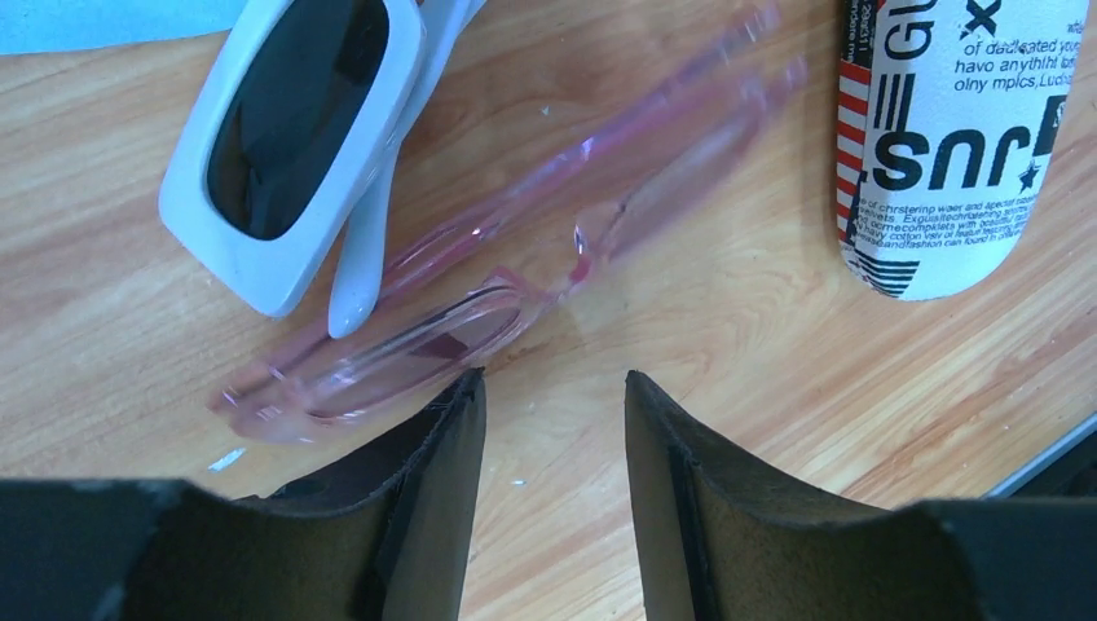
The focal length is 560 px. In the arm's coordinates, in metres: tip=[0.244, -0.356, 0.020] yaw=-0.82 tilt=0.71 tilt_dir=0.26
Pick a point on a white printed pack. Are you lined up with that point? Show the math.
White printed pack: at (957, 65)
Where the gripper would land if it went straight down: (537, 365)
Error right in the picture ≈ 0.100 m
Error up in the picture ≈ 0.082 m
Picture right, in the arm's axes = (cos(yaw), sin(yaw)) = (cos(-0.82), sin(-0.82)) = (0.682, -0.731)
Picture up, in the arm's axes = (-sin(yaw), cos(yaw)) = (0.731, 0.682)
Move = error right × picture right + error up × picture up = 0.100 × (0.682, -0.731) + 0.082 × (0.731, 0.682) = (0.128, -0.017) m
Target = tip + move = (0.244, -0.356) + (0.128, -0.017) = (0.372, -0.373) m
Distance to move = √(0.128² + (-0.017)²) = 0.129 m
Lined up (within 0.02 m)? 0.129 ≥ 0.02, so no
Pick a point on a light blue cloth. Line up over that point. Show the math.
Light blue cloth: at (51, 26)
Where the gripper would land if it went straight down: (537, 365)
Error right in the picture ≈ -0.095 m
Error up in the picture ≈ 0.079 m
Picture right, in the arm's axes = (cos(yaw), sin(yaw)) = (cos(-0.82), sin(-0.82)) = (0.682, -0.731)
Picture up, in the arm's axes = (-sin(yaw), cos(yaw)) = (0.731, 0.682)
Move = error right × picture right + error up × picture up = -0.095 × (0.682, -0.731) + 0.079 × (0.731, 0.682) = (-0.007, 0.123) m
Target = tip + move = (0.244, -0.356) + (-0.007, 0.123) = (0.237, -0.233) m
Distance to move = √((-0.007)² + 0.123²) = 0.123 m
Lined up already (within 0.02 m)? 0.123 ≥ 0.02, so no
